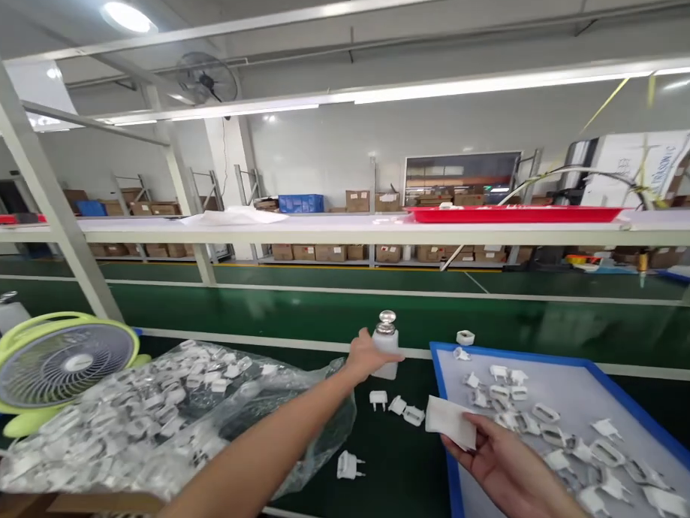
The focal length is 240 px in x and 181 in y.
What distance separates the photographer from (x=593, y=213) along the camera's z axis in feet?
1.556

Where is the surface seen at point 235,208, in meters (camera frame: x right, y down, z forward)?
(-0.309, -0.189, 0.662)

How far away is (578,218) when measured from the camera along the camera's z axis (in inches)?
18.97

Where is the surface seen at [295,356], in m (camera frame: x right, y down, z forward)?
(-0.181, 0.471, 0.862)

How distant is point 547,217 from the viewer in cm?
49.9

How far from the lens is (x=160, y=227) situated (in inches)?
25.75

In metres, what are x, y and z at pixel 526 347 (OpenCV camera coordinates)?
(1.401, 0.907, 1.815)

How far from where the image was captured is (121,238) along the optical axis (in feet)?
2.227

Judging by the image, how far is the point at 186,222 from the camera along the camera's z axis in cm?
64.5

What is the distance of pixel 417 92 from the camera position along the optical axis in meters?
1.032

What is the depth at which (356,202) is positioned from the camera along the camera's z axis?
3183mm

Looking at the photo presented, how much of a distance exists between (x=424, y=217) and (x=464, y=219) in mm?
90

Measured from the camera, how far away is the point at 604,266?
4.762ft
